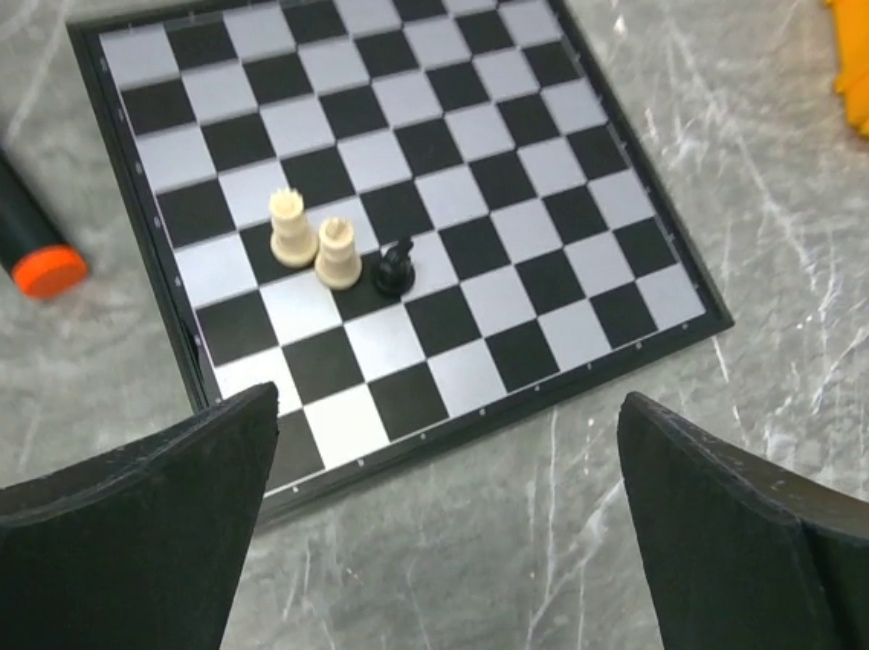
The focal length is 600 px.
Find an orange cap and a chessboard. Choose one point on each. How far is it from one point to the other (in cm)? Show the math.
Orange cap: pixel (46, 272), depth ~ 30.4 cm
Chessboard: pixel (432, 104), depth ~ 38.1 cm
Offset in the image plane ~ 22.6 cm
Depth offset = 38.1 - 30.4 = 7.7 cm
Distance = sqrt(offset in the image plane**2 + depth offset**2) = sqrt(22.6**2 + 7.7**2) = 23.9 cm
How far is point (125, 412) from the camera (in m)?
0.319
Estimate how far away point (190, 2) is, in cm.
37.0
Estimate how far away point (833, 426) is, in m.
0.398
